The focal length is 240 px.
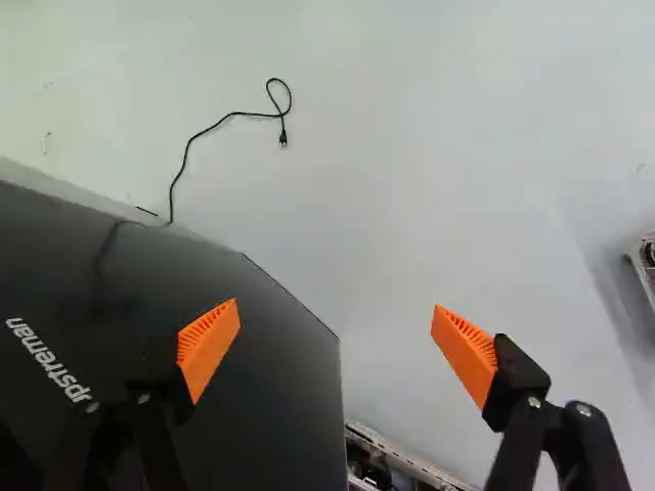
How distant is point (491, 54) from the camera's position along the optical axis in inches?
39.51

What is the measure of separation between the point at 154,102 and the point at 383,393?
4.674 feet

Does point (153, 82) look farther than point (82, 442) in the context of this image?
Yes

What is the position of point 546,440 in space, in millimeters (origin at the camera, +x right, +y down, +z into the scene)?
(88, 78, 102)

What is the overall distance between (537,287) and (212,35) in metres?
1.647

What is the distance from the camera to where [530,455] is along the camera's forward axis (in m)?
0.085

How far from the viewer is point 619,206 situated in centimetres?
94.6

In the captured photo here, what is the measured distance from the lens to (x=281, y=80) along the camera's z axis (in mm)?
983

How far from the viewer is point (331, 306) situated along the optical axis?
2.918 feet

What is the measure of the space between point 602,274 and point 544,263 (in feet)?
0.765

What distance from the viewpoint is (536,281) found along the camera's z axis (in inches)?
35.95

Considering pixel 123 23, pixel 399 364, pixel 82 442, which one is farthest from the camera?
pixel 123 23

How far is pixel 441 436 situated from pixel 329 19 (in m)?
1.677

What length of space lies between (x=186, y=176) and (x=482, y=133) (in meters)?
1.168

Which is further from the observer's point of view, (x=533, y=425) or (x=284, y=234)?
(x=284, y=234)

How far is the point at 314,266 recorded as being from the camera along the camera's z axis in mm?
906

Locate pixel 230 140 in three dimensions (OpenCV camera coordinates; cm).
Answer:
(-42.1, -45.7, 95.5)

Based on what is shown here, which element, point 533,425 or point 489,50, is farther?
point 489,50

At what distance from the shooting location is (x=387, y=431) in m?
0.847

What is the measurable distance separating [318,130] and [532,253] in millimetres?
943

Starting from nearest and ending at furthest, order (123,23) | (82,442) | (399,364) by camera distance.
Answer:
1. (82,442)
2. (399,364)
3. (123,23)

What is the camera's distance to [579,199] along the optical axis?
946 millimetres

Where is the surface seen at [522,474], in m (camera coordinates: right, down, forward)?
(0.061, 0.072, 0.079)
